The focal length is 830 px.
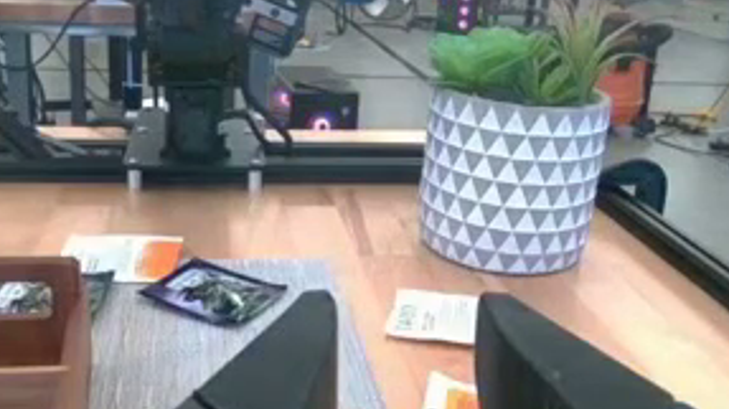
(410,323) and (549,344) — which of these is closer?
(549,344)

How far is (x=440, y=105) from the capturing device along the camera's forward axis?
1.970 ft

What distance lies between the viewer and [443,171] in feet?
1.99

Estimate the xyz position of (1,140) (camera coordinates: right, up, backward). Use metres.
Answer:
(-0.321, 0.056, -0.714)

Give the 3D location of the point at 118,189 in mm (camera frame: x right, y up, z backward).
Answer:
(-216, 13, -713)

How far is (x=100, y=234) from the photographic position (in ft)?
2.01

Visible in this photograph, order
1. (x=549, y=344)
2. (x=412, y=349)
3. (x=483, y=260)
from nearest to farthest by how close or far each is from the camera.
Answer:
1. (x=549, y=344)
2. (x=412, y=349)
3. (x=483, y=260)

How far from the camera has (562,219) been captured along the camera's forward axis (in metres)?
0.59

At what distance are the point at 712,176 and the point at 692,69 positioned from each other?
58.1 centimetres

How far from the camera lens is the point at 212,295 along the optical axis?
0.53 m

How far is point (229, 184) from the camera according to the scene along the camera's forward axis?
743 mm

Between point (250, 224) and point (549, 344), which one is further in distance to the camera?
point (250, 224)

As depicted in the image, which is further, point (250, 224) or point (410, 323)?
point (250, 224)

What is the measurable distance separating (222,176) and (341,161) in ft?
0.37

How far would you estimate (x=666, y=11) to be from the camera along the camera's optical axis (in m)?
3.99

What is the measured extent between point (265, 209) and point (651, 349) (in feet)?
1.06

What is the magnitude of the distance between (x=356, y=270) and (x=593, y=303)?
0.16 meters

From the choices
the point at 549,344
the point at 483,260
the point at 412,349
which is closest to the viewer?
the point at 549,344

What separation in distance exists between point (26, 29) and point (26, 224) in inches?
51.80

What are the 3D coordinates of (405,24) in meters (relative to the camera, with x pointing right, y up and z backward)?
(0.183, 0.843, -3.895)

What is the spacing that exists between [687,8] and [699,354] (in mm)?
3853

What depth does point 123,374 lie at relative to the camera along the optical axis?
0.44 meters

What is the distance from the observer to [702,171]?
3.79 meters
